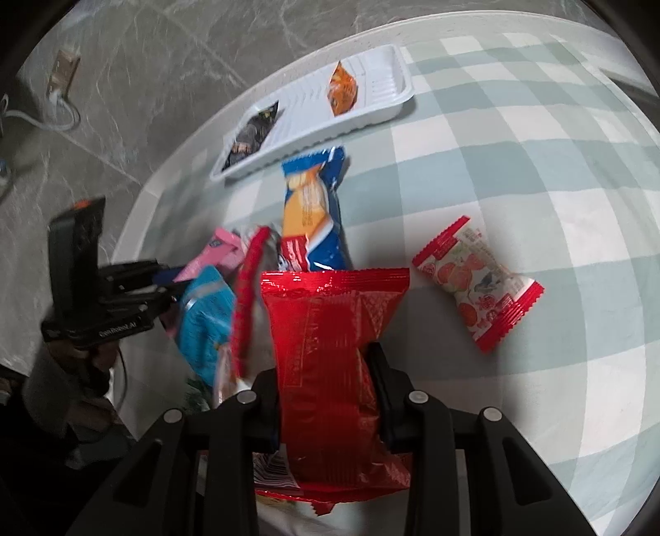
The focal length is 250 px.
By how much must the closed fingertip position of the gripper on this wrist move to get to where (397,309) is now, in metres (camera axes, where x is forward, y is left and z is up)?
(0.014, -0.038, 0.020)

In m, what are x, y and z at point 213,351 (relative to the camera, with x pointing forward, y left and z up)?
(0.174, 0.091, -0.054)

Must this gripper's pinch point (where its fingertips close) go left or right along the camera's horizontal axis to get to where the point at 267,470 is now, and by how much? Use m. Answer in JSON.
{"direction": "left", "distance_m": 0.025}

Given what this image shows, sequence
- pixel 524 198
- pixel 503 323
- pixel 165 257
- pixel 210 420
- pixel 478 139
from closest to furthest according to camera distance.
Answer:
pixel 210 420 → pixel 503 323 → pixel 524 198 → pixel 478 139 → pixel 165 257

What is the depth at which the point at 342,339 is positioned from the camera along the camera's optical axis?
93 mm

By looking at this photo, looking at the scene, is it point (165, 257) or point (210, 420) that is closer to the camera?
point (210, 420)

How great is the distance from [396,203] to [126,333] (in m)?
0.226

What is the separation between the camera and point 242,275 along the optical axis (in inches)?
6.37

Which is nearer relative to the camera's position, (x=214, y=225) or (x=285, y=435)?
(x=285, y=435)

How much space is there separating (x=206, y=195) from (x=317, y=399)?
384 mm

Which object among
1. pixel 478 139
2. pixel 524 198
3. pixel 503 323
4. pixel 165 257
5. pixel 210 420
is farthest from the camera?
pixel 165 257

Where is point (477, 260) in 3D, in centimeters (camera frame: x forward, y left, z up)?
(11.3, -7.5, 1.1)

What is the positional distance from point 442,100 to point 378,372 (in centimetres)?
24.9

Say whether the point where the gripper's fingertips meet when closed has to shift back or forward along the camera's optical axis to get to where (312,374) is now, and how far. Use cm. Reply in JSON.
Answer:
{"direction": "back", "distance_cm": 4.5}

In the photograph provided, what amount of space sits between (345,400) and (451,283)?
8.1 cm

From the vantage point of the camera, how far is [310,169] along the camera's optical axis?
0.181 metres

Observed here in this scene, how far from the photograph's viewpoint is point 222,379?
15.3 centimetres

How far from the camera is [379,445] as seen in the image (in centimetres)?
7.5

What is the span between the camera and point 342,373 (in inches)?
3.32

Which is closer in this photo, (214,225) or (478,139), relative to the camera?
(478,139)

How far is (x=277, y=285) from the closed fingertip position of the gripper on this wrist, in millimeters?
45

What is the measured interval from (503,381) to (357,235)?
134 millimetres

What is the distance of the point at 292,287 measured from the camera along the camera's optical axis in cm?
12.8

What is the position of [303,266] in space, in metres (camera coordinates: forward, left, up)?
(0.158, 0.017, 0.010)

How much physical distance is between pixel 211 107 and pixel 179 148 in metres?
0.151

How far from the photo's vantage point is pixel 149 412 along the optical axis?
0.252 meters

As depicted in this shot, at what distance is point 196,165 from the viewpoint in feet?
1.465
